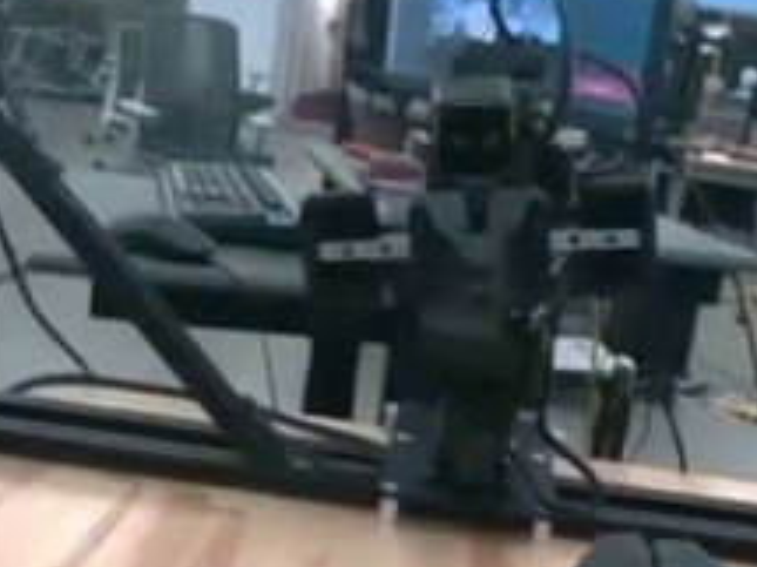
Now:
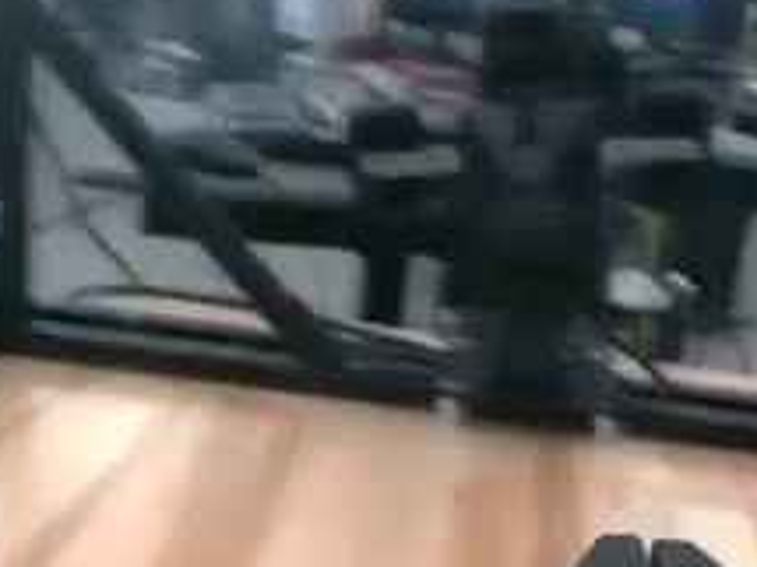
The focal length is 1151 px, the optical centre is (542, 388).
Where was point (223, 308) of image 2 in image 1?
[170, 398]
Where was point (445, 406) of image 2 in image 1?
[387, 506]
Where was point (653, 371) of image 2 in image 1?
[590, 473]
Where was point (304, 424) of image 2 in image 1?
[247, 522]
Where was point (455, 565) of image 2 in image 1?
out of view
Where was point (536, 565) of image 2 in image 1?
out of view
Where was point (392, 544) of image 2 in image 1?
out of view
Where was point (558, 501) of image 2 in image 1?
out of view
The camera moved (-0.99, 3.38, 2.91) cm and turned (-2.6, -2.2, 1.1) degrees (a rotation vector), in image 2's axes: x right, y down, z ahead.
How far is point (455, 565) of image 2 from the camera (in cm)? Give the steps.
Same point in image 1: out of view, so can't triangulate
Estimated depth ≈ 57.1 cm
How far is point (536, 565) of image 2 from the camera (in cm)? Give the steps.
Same point in image 1: out of view, so can't triangulate
Estimated depth ≈ 58.3 cm
